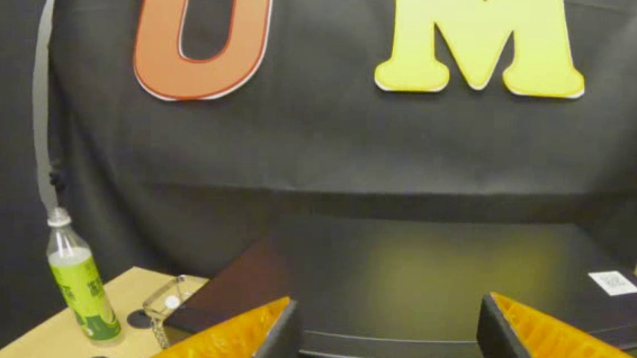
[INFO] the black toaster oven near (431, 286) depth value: 22.4 centimetres.
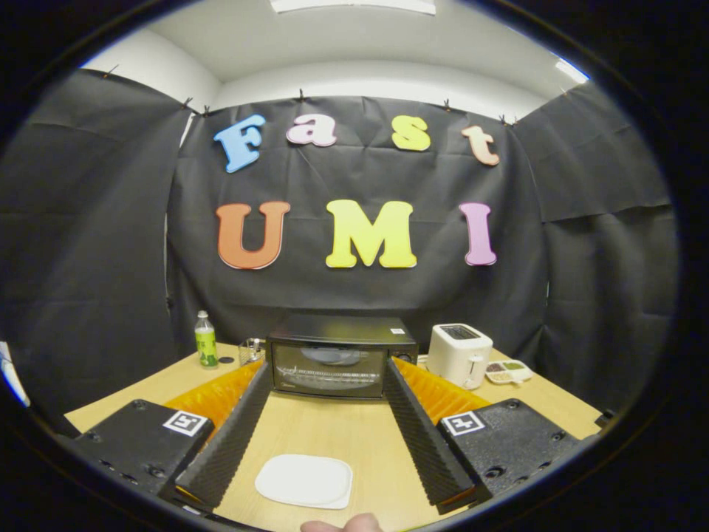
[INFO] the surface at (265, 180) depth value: 91.2 centimetres.
